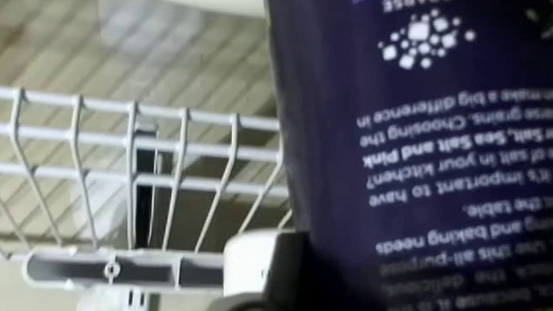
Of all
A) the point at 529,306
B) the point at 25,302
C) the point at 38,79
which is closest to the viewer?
the point at 529,306

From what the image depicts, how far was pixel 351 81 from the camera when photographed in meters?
0.13

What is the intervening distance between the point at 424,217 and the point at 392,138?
1.7cm

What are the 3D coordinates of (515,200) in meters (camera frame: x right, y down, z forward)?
(0.046, 0.009, 0.115)

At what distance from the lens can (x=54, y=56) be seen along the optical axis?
2.264ft

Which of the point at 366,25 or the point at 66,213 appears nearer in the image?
the point at 366,25

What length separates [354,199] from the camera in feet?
0.41

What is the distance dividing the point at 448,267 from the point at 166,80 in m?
0.62

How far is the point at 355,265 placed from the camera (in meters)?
0.12

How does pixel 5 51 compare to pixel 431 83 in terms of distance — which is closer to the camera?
pixel 431 83

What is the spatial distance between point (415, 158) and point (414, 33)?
0.084ft

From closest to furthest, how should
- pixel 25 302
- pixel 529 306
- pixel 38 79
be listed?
pixel 529 306, pixel 25 302, pixel 38 79

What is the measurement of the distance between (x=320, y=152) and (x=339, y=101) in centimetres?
1.2

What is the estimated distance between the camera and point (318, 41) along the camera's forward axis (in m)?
0.14

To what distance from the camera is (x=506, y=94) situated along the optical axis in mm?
120

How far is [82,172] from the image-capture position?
14.13 inches

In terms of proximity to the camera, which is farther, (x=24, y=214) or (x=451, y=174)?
(x=24, y=214)

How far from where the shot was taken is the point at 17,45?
684 mm

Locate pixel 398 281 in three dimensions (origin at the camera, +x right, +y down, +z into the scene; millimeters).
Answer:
(24, 24, 118)

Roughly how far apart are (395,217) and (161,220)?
1.314ft

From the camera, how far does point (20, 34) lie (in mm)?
689

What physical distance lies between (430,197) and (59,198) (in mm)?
561

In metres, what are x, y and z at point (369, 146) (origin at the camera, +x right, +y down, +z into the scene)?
(0.019, -0.002, 0.126)
